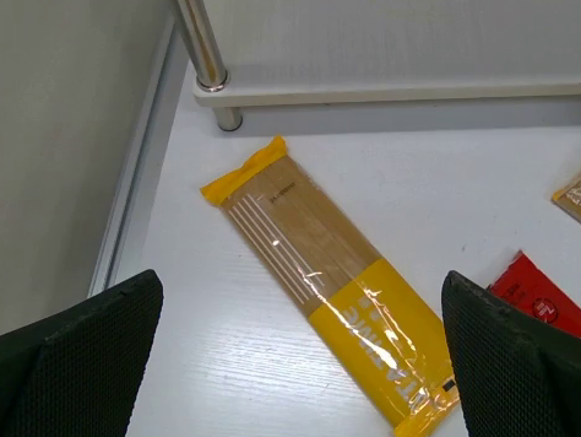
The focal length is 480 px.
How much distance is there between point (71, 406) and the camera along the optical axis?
0.10 m

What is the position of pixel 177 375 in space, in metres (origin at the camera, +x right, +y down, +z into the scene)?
(-0.093, 0.129, 0.400)

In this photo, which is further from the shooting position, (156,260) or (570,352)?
(156,260)

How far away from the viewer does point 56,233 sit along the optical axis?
1.381ft

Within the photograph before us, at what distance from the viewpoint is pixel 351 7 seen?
449 millimetres

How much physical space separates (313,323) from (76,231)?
0.765 ft

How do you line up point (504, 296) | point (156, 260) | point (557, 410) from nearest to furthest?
1. point (557, 410)
2. point (504, 296)
3. point (156, 260)

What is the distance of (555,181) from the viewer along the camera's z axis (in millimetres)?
434

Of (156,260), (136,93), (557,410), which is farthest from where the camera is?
(136,93)

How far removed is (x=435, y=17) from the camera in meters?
0.43

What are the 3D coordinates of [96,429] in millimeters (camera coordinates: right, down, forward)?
(-43, 47, 108)

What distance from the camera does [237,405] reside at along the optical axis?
386 millimetres

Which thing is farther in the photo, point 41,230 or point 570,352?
point 41,230

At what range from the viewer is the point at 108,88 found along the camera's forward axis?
48.3 cm

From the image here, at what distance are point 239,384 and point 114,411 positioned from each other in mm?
289

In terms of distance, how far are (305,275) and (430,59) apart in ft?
0.71

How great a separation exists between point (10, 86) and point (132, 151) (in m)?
0.16

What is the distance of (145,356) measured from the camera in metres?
0.14

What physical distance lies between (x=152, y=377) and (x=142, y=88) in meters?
0.31

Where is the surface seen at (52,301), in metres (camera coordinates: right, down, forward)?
(-0.203, 0.071, 0.420)

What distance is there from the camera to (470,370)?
11.4cm

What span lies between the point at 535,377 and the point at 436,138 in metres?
0.41

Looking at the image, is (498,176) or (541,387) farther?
(498,176)
